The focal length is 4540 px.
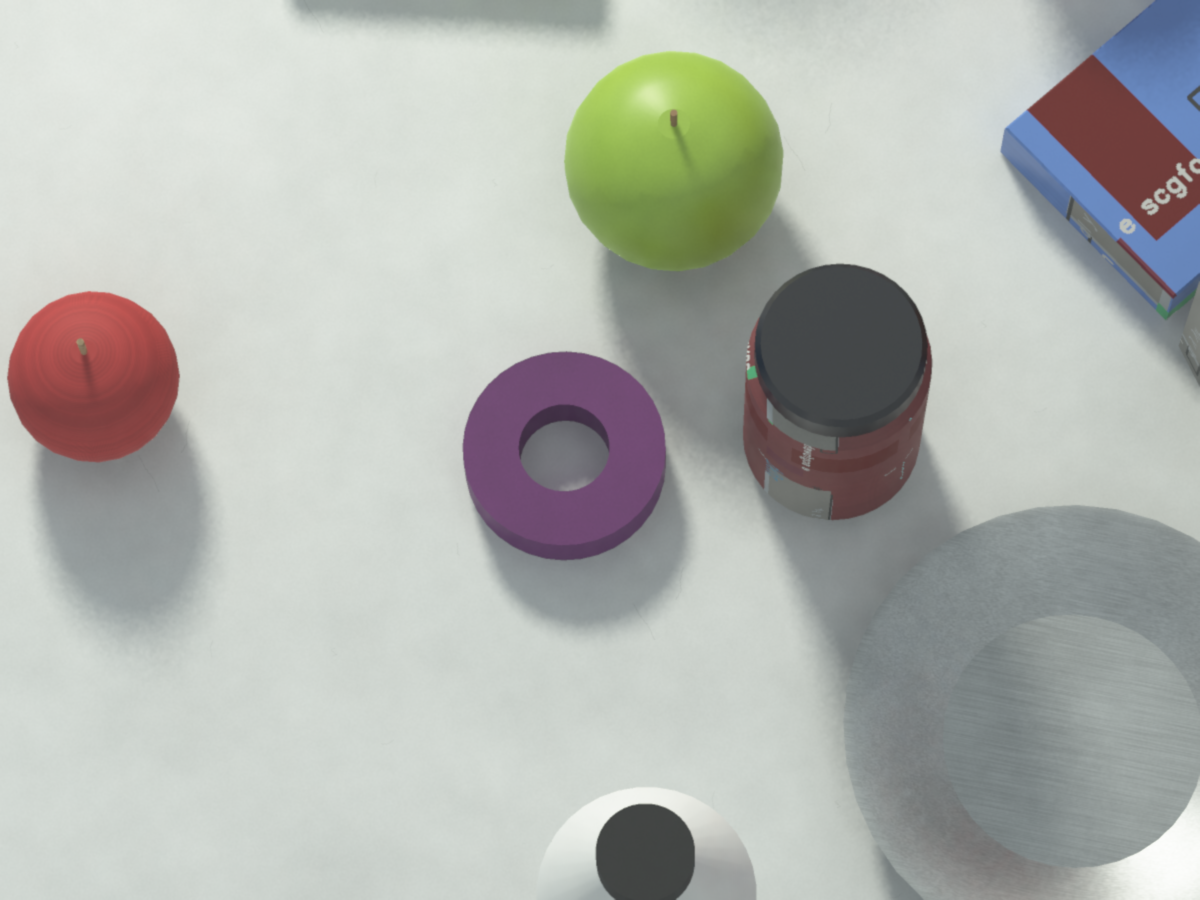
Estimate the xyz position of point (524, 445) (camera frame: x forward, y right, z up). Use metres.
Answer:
(1.612, -0.027, 0.002)

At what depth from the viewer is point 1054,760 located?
5.155ft

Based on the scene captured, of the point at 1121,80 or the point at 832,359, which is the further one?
the point at 1121,80

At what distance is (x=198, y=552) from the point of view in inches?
63.11

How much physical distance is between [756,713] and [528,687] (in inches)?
3.15

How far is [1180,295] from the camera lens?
1606 mm

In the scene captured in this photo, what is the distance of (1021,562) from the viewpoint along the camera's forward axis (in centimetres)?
158.3

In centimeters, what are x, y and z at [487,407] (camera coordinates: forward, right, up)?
(159.8, -4.0, 1.5)

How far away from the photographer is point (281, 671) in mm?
1589

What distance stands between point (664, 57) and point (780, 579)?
0.188 metres

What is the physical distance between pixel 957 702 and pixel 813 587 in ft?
0.215

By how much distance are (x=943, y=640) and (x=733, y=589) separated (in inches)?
3.01

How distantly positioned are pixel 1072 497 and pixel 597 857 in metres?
0.313

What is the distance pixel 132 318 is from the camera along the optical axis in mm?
1579

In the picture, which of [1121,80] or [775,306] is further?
[1121,80]

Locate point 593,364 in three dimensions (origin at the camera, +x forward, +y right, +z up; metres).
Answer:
(1.602, -0.002, 0.030)

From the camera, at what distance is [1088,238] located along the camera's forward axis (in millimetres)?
1630

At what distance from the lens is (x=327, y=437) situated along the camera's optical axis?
1.615 m

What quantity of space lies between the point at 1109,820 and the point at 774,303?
0.714 feet

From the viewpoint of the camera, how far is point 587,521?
62.38 inches
